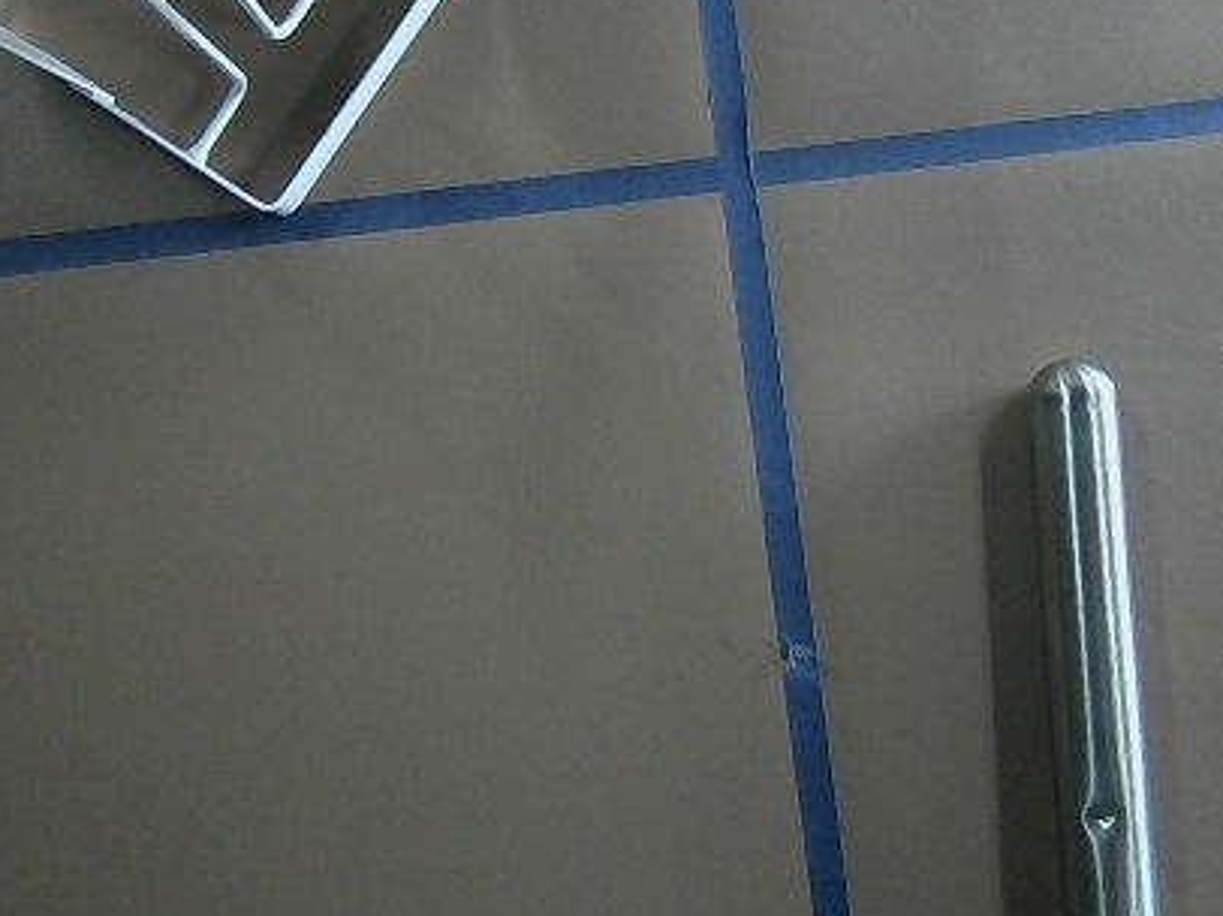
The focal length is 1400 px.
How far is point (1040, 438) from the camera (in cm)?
37.5
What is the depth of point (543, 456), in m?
0.377
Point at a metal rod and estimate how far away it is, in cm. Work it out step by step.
Location: (1070, 402)
Edge pixels: (1055, 694), (1139, 687)
Size in the image = √((1139 - 1055)² + (694 - 687)²) = 84 px
Physical size ≈ 2.2 cm
Distance = focal length × physical size / size in the image = 1400 × 2.2 / 84 = 36.7 cm
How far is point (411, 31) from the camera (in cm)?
37.9
